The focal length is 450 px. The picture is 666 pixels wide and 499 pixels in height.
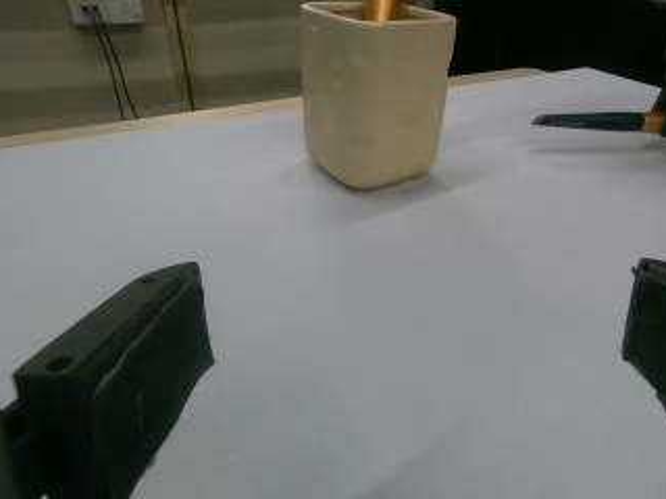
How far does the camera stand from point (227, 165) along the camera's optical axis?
34.9 cm

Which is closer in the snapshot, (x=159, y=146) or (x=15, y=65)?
(x=159, y=146)

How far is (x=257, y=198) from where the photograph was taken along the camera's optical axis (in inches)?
12.10

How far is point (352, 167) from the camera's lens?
0.300 meters

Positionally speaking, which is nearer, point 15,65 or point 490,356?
point 490,356

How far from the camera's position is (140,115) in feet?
4.568

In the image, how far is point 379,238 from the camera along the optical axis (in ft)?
0.881

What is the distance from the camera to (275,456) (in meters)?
0.157

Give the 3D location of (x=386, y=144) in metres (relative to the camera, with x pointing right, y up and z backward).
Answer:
(0.035, 0.069, -0.293)

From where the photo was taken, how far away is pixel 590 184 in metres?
0.330

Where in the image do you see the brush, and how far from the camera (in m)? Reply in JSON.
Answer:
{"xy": [617, 121], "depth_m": 0.357}

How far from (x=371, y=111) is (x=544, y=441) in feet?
0.663

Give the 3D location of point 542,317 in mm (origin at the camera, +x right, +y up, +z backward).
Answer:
(102, -33, -212)

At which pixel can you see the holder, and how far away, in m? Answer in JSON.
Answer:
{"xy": [377, 94], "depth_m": 0.270}

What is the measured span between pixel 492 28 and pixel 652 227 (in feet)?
4.421

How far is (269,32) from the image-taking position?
1476 millimetres

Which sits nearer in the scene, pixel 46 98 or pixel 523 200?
pixel 523 200

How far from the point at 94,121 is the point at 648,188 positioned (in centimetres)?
139.8

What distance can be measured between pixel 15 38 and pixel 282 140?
113.7cm
